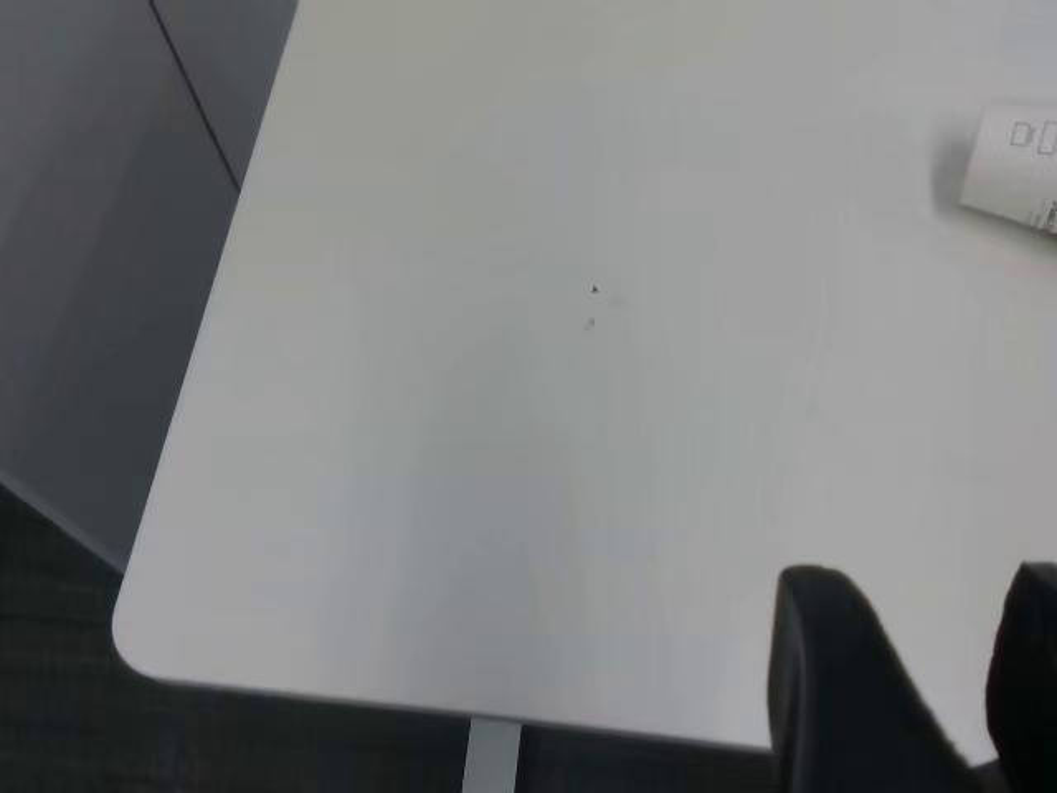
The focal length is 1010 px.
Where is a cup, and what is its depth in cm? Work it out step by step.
Location: (1016, 164)
Edges: (1007, 106), (1007, 218)
Span in pixels = 218 - 106 = 112 px
Actual span ≈ 6.1 cm
Distance from the camera = focal length · actual span / span in pixels = 1010 · 6.1 / 112 = 55.0 cm
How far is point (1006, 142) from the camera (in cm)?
52.3
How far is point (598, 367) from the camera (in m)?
0.536
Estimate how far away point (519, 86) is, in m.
0.631
